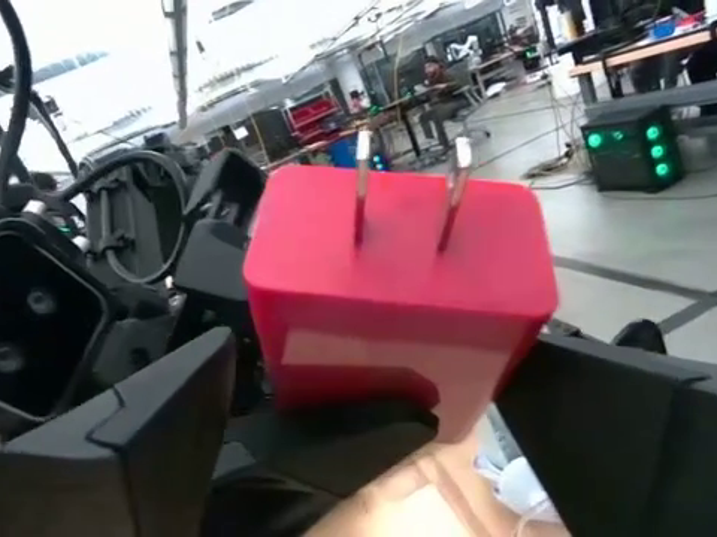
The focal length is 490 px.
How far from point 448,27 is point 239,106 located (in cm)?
238.4

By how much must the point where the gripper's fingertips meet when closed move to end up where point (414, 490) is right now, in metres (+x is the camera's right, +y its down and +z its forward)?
(0.056, 0.213, 0.401)

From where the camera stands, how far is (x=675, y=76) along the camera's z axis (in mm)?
3247

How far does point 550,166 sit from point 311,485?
484.1cm

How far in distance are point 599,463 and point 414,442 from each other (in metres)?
0.037

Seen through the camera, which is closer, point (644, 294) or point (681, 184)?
point (644, 294)

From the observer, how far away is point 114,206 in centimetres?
33.1

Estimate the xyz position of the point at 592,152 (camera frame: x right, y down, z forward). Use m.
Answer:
(1.626, -0.811, 3.529)

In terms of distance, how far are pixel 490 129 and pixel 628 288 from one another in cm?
391.2

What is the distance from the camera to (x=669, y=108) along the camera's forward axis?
10.473 feet

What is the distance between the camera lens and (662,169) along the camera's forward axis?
3.246 metres

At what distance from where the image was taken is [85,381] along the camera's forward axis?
0.459 ft

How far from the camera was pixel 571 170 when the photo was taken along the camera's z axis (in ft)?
14.143

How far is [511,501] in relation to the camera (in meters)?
0.421

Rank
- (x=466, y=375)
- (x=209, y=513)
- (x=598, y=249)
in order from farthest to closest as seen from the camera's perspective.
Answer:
(x=598, y=249) → (x=209, y=513) → (x=466, y=375)

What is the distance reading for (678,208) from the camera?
2.889 metres

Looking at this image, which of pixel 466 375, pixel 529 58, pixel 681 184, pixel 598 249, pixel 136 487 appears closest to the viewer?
pixel 136 487

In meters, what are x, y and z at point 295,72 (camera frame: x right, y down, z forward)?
(-0.655, -1.998, 4.884)

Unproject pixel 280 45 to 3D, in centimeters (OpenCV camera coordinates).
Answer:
(-78.4, -221.1, 473.5)

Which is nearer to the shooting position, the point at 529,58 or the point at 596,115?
the point at 596,115

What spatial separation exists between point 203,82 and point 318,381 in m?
5.077

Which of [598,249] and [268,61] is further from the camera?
[268,61]

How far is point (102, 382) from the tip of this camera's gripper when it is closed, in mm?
86

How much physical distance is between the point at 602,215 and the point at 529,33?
10.668ft

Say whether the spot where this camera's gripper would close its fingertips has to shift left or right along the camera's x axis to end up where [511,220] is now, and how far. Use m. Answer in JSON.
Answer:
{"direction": "right", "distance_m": 0.024}

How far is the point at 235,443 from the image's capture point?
107 millimetres

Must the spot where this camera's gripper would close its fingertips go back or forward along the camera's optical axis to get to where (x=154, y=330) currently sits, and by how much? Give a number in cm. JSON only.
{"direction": "forward", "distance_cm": 4.3}
